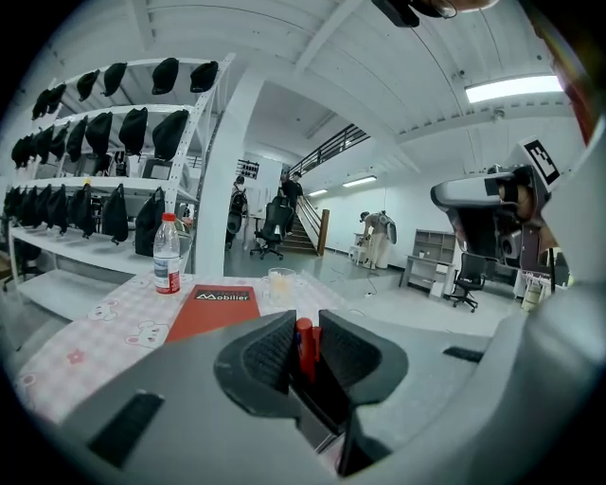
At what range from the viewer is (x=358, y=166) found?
10.969ft

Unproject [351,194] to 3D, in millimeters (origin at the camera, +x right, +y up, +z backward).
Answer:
(1549, 1552, -4435)

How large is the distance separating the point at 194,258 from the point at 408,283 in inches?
149.34

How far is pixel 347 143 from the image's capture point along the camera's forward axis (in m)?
3.499

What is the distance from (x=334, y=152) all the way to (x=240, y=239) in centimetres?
364.3

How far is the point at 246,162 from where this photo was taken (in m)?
6.073

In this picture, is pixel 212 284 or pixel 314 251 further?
pixel 314 251

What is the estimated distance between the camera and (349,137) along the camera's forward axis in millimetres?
3318

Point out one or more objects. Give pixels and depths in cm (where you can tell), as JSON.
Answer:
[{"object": "red book", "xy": [216, 308], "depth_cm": 26.0}, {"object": "red marker", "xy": [305, 349], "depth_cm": 9.1}, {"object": "water bottle", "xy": [167, 254]}, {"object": "clear plastic cup", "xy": [280, 284]}]

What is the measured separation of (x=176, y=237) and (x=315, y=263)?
2562 mm

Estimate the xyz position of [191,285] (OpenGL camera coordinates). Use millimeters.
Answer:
(-362, -141, -381)

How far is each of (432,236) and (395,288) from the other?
4.496ft

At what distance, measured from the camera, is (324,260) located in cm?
318.9

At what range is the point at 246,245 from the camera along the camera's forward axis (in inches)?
118.00

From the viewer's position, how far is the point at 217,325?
0.698ft

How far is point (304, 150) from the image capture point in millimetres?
6011

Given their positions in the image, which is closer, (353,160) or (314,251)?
(353,160)
